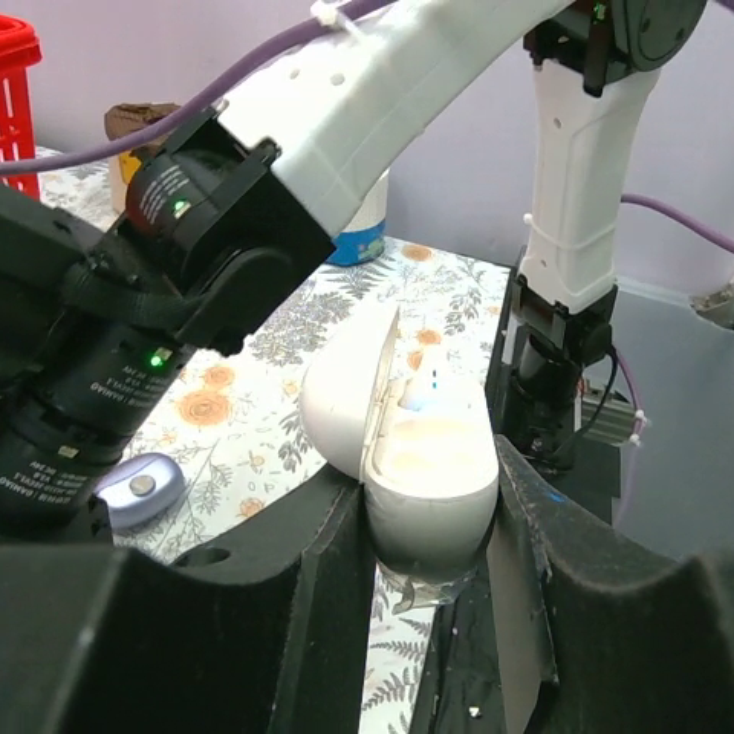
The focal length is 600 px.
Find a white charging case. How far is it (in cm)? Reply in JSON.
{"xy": [424, 465], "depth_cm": 10.4}
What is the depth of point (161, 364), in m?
0.256
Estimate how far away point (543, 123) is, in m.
0.380
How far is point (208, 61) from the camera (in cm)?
74.9
